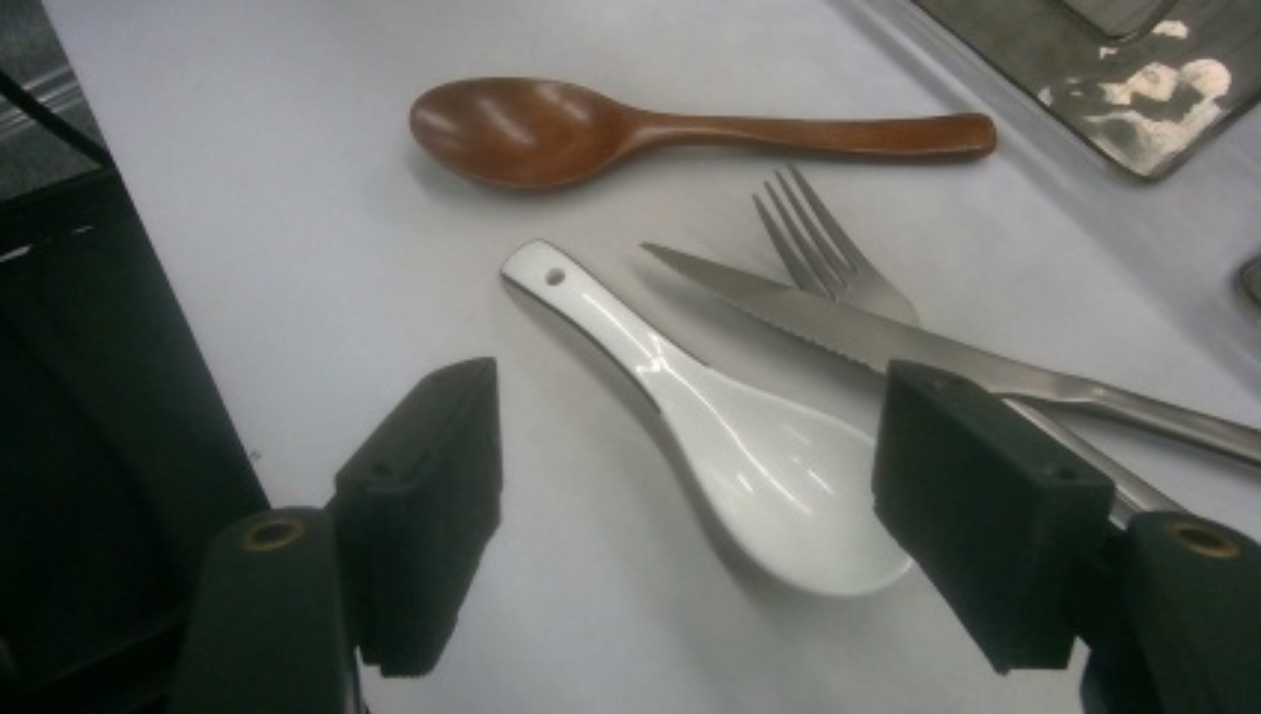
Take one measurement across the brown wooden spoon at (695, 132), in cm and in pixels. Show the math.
Real size ≈ 18.1 cm
Opposite edges: (414, 132), (994, 132)
Size in the image = 994 - 414 = 580 px
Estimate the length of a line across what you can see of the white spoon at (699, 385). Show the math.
Real size ≈ 11.8 cm
Opposite edges: (575, 261), (893, 579)
Size in the image = sqrt((893 - 575)^2 + (579 - 261)^2) = 450 px
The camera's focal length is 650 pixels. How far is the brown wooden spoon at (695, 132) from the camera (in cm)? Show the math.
Distance = focal length * real size / size in the image = 650 * 18.1 / 580 = 20.3 cm
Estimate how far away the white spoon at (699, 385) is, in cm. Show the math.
Distance = focal length * real size / size in the image = 650 * 11.8 / 450 = 17.0 cm
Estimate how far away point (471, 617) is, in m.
0.162
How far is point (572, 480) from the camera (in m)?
0.174
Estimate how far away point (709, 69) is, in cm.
22.4
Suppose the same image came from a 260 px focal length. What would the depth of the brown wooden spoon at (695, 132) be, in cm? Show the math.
Distance = focal length * real size / size in the image = 260 * 18.1 / 580 = 8.1 cm
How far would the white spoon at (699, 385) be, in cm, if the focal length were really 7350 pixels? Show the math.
Distance = focal length * real size / size in the image = 7350 * 11.8 / 450 = 192.7 cm
